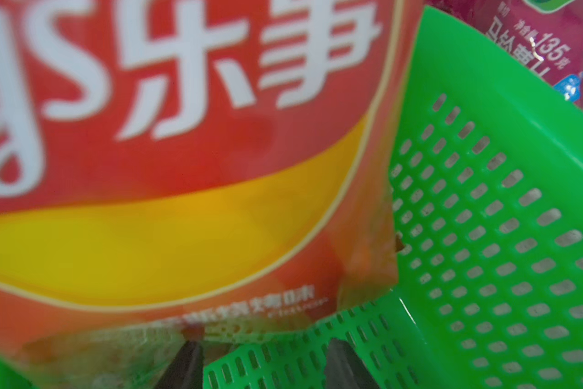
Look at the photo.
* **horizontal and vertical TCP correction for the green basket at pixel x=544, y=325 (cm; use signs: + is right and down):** 9, -1
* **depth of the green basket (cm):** 10
